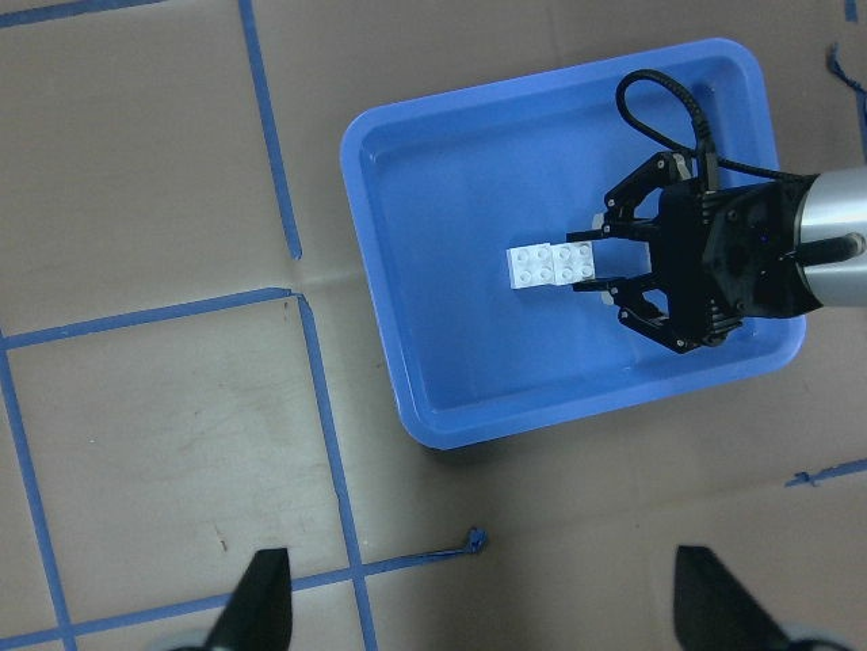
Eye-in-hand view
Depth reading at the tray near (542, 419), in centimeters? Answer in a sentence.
As far as I can tell, the tray is 49.6 centimetres from the camera.
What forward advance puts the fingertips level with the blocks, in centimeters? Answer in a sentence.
Looking down the gripper's axis, the fingertips are behind the blocks by 34.5 centimetres.
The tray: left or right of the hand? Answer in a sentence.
To bring the tool in line with the tray, nudge it right.
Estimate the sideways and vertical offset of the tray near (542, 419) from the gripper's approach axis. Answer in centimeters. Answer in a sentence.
It's 7.1 centimetres to the right and 5.0 centimetres down in the gripper's frame.
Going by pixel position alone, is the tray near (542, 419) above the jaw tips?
Yes.
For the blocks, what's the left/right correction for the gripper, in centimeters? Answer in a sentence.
Taken left-right from the claw, the blocks are located 7.7 centimetres to the right.
